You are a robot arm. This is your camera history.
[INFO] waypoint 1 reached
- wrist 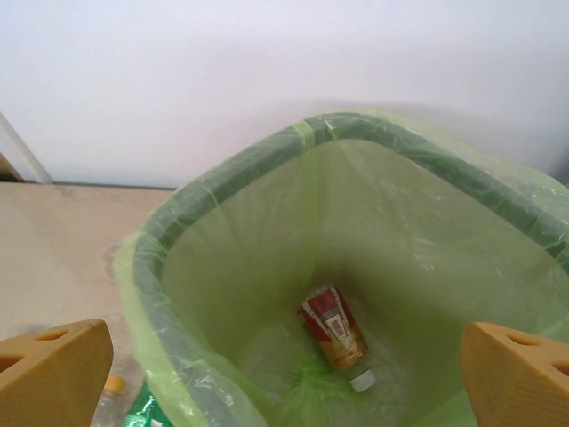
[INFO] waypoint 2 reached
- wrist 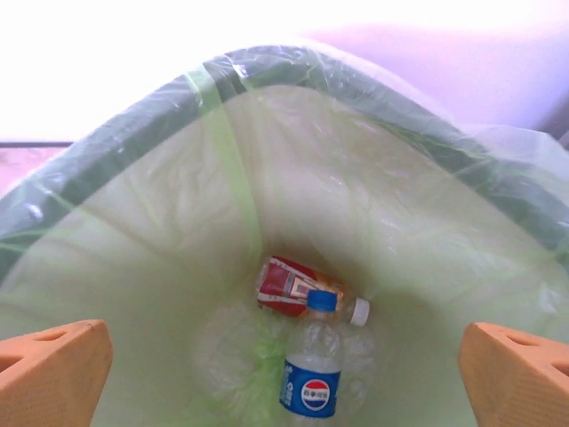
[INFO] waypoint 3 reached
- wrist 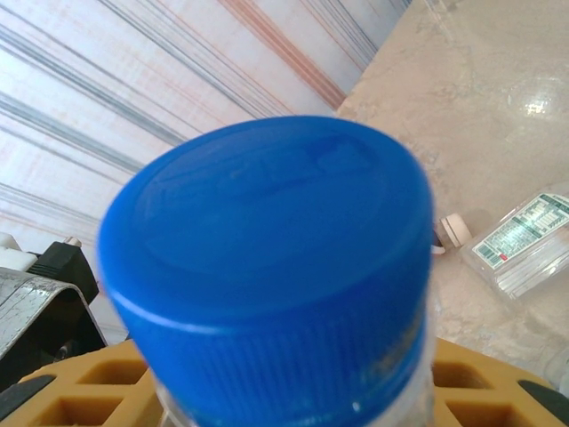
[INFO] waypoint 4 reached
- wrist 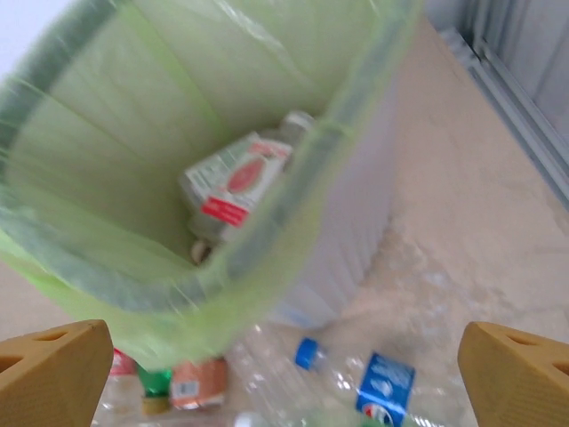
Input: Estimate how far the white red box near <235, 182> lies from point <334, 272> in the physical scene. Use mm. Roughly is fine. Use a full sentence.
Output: The distance from point <334, 272> to the white red box near <235, 182> is 124 millimetres.
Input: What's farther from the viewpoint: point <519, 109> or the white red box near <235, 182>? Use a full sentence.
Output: Of the pair point <519, 109> and the white red box near <235, 182>, the one farther out is point <519, 109>.
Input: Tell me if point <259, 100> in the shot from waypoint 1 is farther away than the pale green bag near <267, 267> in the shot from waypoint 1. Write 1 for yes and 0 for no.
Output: 1
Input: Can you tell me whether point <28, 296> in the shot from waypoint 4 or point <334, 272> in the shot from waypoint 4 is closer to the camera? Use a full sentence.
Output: Comparing how far point <28, 296> in the shot from waypoint 4 and point <334, 272> in the shot from waypoint 4 are from the camera, the nearer is point <334, 272> in the shot from waypoint 4.
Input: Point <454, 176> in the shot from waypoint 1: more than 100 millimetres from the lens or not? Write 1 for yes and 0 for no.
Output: 1
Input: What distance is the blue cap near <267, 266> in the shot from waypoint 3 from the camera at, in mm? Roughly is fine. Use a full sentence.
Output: The distance between the lens and the blue cap near <267, 266> in the shot from waypoint 3 is 50 millimetres.
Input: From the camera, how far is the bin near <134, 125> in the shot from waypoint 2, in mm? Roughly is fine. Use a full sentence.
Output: Seen from the camera, the bin near <134, 125> in the shot from waypoint 2 lies at a depth of 188 millimetres.
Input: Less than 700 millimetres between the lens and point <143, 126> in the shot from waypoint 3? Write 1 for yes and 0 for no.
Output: 1
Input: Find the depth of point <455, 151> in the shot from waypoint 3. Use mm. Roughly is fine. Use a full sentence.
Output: The z-distance from the camera to point <455, 151> in the shot from waypoint 3 is 413 millimetres.
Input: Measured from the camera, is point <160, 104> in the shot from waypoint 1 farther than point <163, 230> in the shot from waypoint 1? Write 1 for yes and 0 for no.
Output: 1
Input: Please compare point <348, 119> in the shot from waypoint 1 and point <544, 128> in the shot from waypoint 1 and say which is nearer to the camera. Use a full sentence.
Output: Of the two, point <348, 119> in the shot from waypoint 1 and point <544, 128> in the shot from waypoint 1, the one nearest the camera is point <348, 119> in the shot from waypoint 1.
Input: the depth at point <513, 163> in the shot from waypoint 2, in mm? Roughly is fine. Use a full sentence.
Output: Point <513, 163> in the shot from waypoint 2 has a depth from the camera of 160 millimetres.
